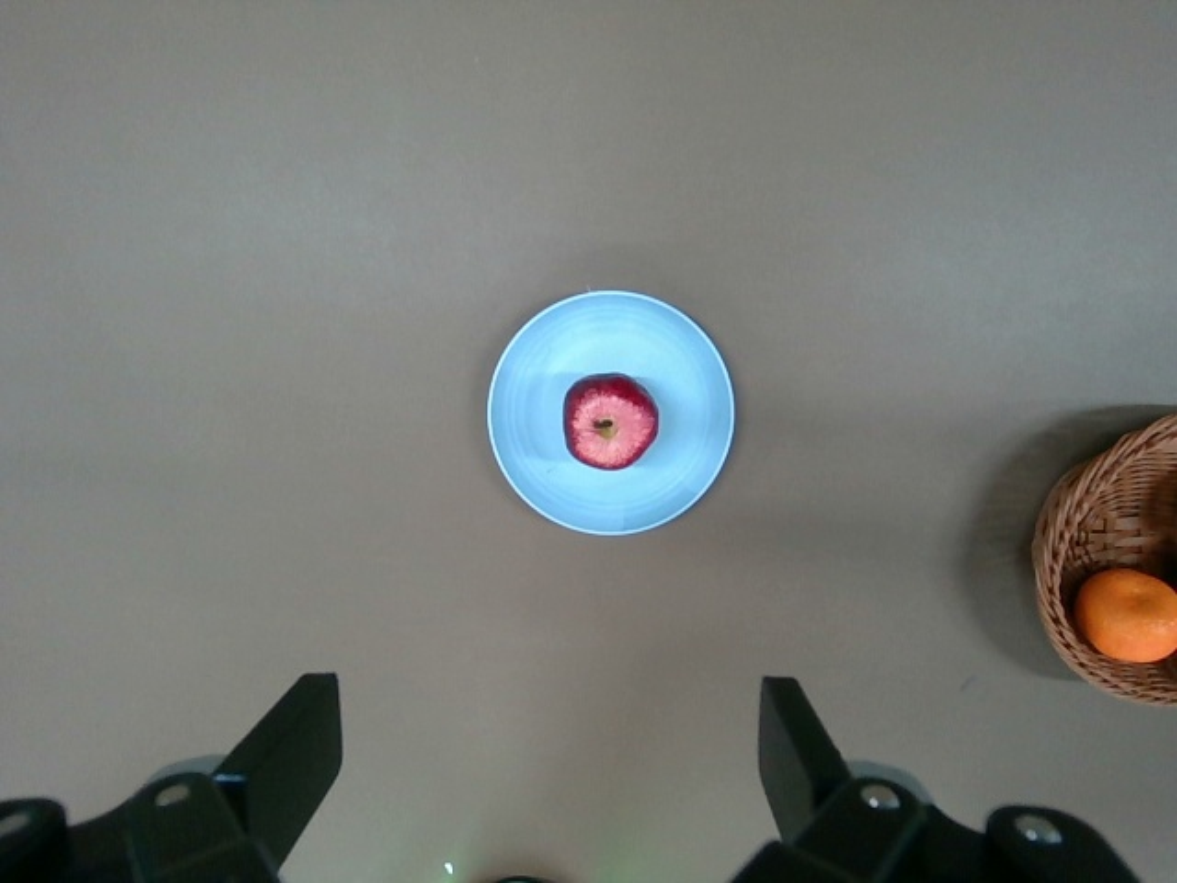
Please state which is bigger in real life, the apple @ <611, 412> or the blue plate @ <602, 332>.

The blue plate.

in the frame, does the blue plate @ <602, 332> sit left or right of the basket @ <1109, 514>?

Left.

I'm trying to figure out the layout here. Is the basket @ <1109, 514> on the left or the right of the apple @ <611, 412> in the photo?

Right.

For the blue plate @ <602, 332> to reach the basket @ <1109, 514>, which vertical direction in the image does it need to move?

Down.

